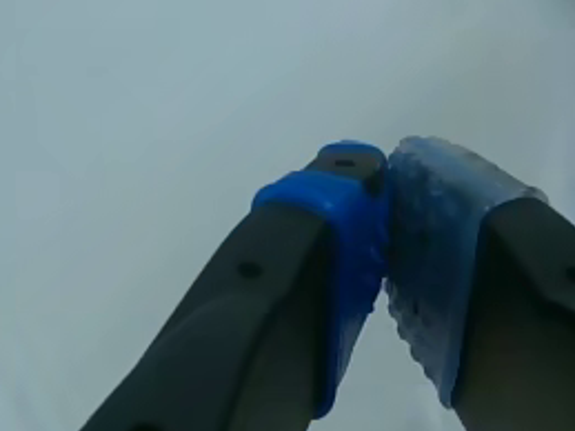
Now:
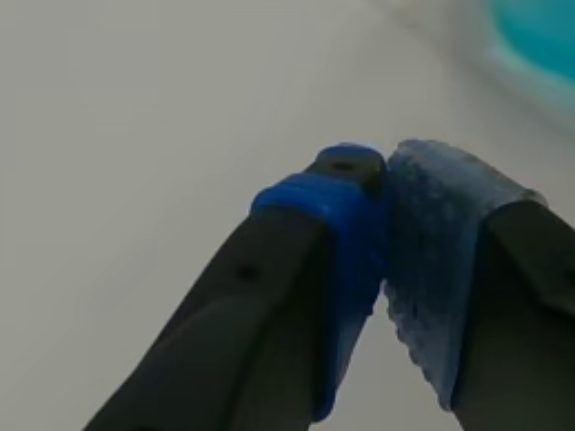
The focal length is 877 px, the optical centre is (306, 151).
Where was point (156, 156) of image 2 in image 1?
[284, 16]
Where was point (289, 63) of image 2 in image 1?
out of view
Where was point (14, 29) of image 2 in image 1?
out of view
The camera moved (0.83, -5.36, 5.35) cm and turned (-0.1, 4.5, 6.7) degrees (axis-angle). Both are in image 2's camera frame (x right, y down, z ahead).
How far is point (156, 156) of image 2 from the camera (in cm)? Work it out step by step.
Same point in image 1: (284, 16)
Lens distortion: small
Corrected for the turn = (284, 16) rotated by (0.1, -4.5, -6.7) degrees = (199, 21)
Parallax in y = 21 - 156 = -135 px
Pixels from centre = 21 - 151 = -130 px
Depth = (focal length * move down - pixels from centre * move ahead) / parallax = (877 * (-5.36) - (-130) * 5.35) / (-135) = (-4700.72 - (-695.5)) / (-135) = -4005.22 / (-135) = 29.7 cm
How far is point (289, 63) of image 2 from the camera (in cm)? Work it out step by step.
Same point in image 1: out of view, so can't triangulate
Estimated depth ≈ 30.0 cm
